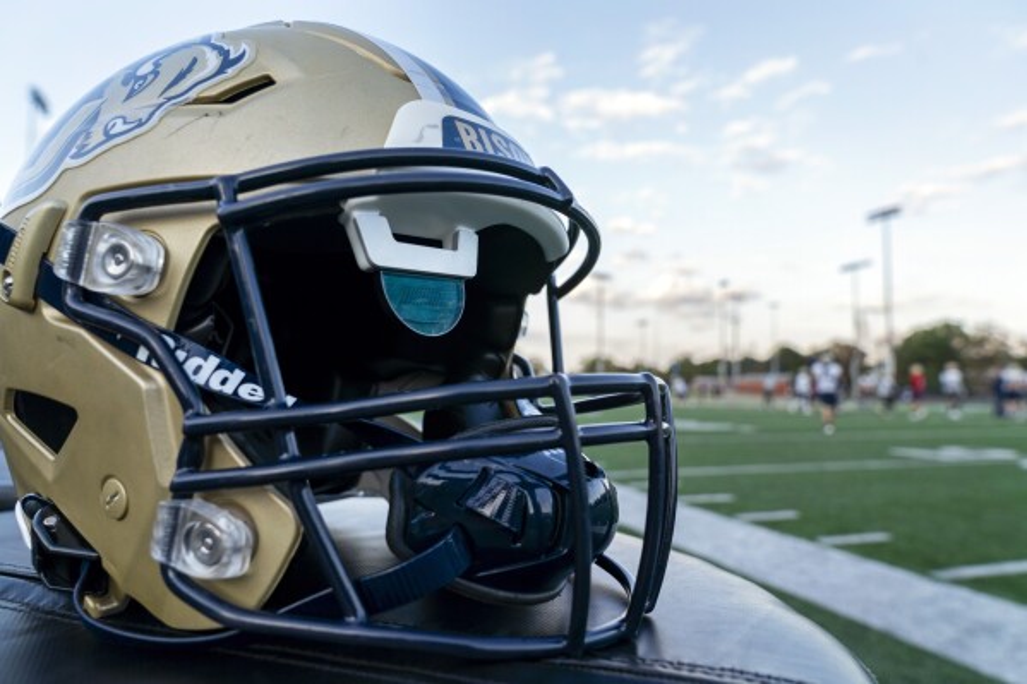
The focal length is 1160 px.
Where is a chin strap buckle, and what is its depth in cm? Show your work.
Location: (54, 544)
Edges: (28, 494), (74, 587)
Size in the image = √((74 − 28)² + (587 − 494)²) = 104 px
Real size ≈ 4.5 cm
Distance from the camera = focal length × real size ÷ size in the image = 1160 × 4.5 ÷ 104 = 50.2 cm
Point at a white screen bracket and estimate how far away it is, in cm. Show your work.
Location: (410, 254)
Edges: (347, 234), (477, 263)
Size in the image = √((477 − 347)² + (263 − 234)²) = 133 px
Real size ≈ 5.6 cm
Distance from the camera = focal length × real size ÷ size in the image = 1160 × 5.6 ÷ 133 = 48.8 cm
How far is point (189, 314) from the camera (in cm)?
50.0
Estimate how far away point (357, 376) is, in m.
0.655
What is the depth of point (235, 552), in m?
0.450
